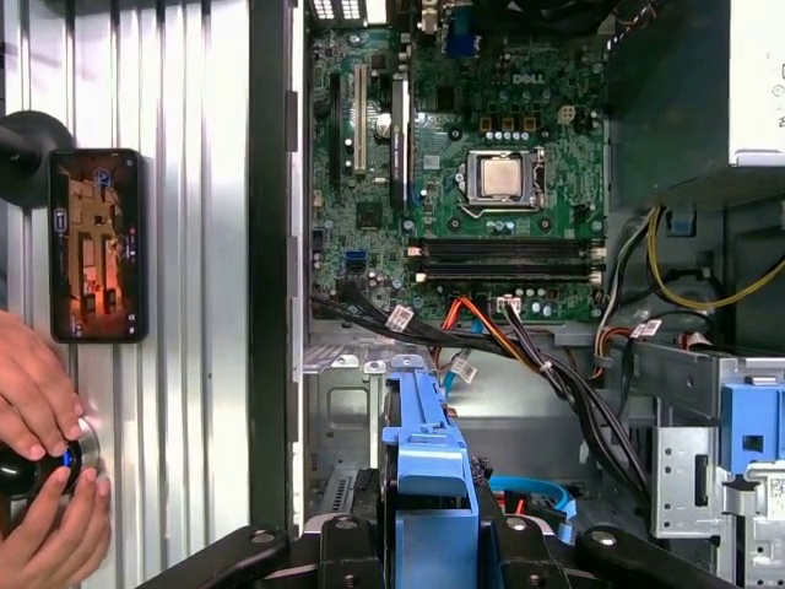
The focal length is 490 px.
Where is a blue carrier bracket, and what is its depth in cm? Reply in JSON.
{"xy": [437, 540], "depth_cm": 11.5}
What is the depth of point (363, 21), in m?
0.396
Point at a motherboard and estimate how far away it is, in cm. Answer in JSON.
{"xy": [459, 147], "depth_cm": 40.3}
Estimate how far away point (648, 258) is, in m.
0.383
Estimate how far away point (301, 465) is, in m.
0.257
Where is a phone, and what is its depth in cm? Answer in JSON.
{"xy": [96, 203], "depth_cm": 41.0}
